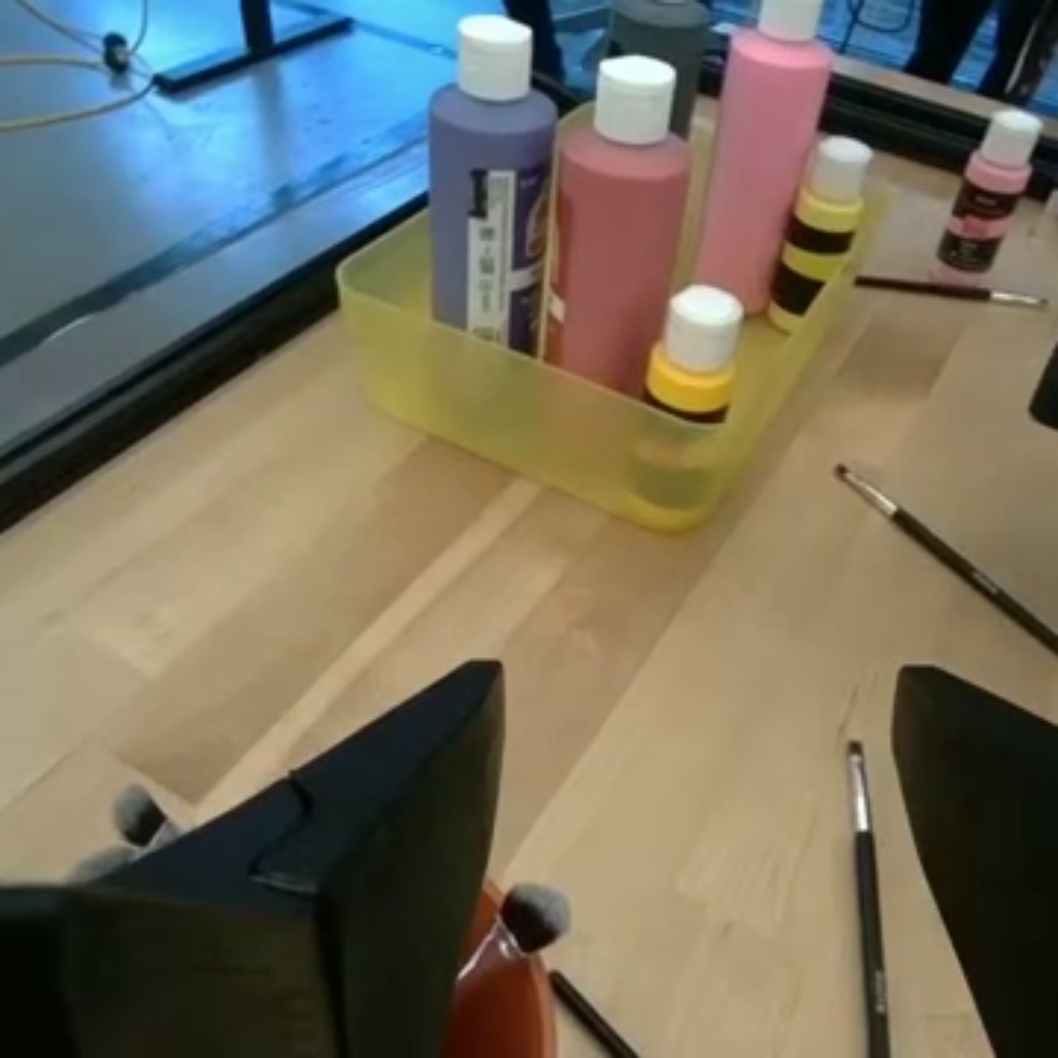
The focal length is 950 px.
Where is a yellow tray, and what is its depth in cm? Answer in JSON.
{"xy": [648, 465], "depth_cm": 37.7}
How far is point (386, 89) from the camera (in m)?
2.740
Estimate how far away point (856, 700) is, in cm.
35.5
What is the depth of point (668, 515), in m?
0.396
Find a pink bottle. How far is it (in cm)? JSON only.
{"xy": [780, 69], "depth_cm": 43.7}
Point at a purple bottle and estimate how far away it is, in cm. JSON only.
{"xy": [492, 116], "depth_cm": 35.2}
